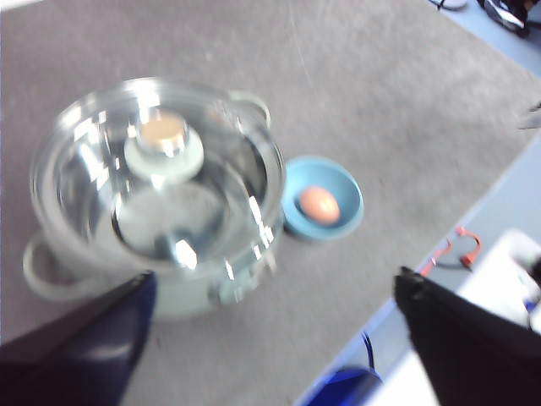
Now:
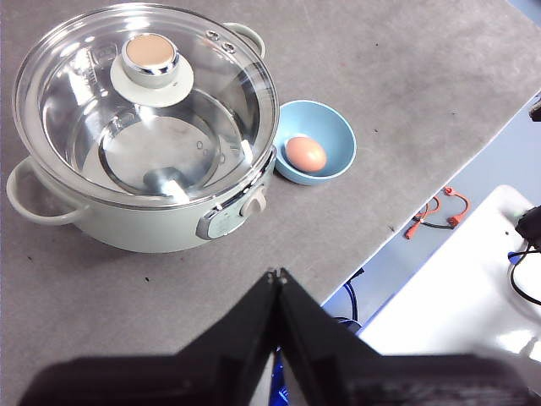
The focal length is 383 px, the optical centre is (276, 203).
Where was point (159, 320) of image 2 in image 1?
[171, 390]
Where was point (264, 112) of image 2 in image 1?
[270, 174]
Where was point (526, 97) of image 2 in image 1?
[526, 143]
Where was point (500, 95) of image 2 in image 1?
[501, 141]
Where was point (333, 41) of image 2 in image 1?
[334, 99]
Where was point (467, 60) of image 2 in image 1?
[466, 110]
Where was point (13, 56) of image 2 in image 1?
[31, 129]
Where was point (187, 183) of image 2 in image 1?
[197, 244]
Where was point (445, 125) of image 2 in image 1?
[450, 174]
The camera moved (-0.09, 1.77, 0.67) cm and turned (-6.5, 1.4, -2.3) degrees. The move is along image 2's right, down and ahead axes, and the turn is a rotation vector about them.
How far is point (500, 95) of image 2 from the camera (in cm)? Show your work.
Match in image 1: (501, 141)
Lens distortion: small
With the camera's turn undone = (501, 141) rotated by (6.5, -1.4, 2.3) degrees = (497, 106)
Shift in y = 106 - 95 = 11 px
Pixels from centre = 106 - 203 = -97 px
Depth = (focal length * move down - pixels from centre * move ahead) / shift = (383 * 1.77 - (-97) * 0.67) / 11 = (677.91 - (-64.99)) / 11 = 742.9 / 11 = 67.5 cm
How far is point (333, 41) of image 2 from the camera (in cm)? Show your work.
Match in image 1: (334, 99)
Lens distortion: small
With the camera's turn undone = (334, 99) rotated by (6.5, -1.4, 2.3) degrees = (332, 53)
Shift in y = 53 - 41 = 12 px
Pixels from centre = 53 - 203 = -150 px
Depth = (focal length * move down - pixels from centre * move ahead) / shift = (383 * 1.77 - (-150) * 0.67) / 12 = (677.91 - (-100.5)) / 12 = 778.41 / 12 = 64.9 cm
